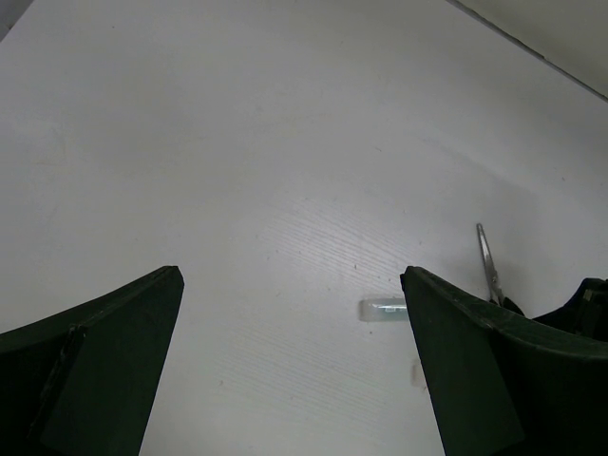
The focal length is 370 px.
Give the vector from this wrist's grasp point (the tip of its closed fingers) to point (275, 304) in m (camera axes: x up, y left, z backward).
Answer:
(-0.056, 0.025, -0.228)

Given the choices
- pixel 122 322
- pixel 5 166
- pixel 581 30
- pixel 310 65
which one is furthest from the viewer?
pixel 581 30

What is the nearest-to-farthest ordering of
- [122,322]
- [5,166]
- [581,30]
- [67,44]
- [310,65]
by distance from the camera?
[122,322], [5,166], [67,44], [310,65], [581,30]

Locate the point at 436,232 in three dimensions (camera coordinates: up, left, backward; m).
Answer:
(0.002, -0.157, -0.447)

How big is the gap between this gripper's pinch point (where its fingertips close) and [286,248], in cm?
24.3

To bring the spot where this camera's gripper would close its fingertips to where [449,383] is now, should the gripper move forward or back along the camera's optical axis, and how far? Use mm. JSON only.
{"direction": "back", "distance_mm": 44}

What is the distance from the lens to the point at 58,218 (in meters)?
0.337

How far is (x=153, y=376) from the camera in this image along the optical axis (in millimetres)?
123

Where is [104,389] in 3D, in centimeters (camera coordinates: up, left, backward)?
(-4.0, 5.1, -9.4)

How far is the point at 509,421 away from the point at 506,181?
0.487 metres

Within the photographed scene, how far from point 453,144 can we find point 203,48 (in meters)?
0.325

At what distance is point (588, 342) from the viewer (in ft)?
0.244

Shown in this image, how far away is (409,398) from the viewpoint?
0.400 metres

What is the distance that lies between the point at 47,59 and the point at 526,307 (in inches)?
23.74

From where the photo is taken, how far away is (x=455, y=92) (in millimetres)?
497

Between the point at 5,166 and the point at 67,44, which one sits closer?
the point at 5,166

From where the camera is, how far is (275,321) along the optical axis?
37.4cm

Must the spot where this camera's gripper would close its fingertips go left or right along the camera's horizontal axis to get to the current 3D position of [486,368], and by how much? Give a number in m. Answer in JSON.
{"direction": "right", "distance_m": 0.047}

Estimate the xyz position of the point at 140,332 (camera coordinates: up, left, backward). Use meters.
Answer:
(-0.030, 0.051, -0.113)

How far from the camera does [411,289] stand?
0.144 m

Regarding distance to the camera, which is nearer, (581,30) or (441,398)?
(441,398)

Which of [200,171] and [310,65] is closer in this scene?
[200,171]

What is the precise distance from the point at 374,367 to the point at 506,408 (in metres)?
0.338

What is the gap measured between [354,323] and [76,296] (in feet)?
0.883

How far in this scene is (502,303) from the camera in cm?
45.2

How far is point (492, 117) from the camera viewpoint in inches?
19.96

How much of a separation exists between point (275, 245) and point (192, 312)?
105mm
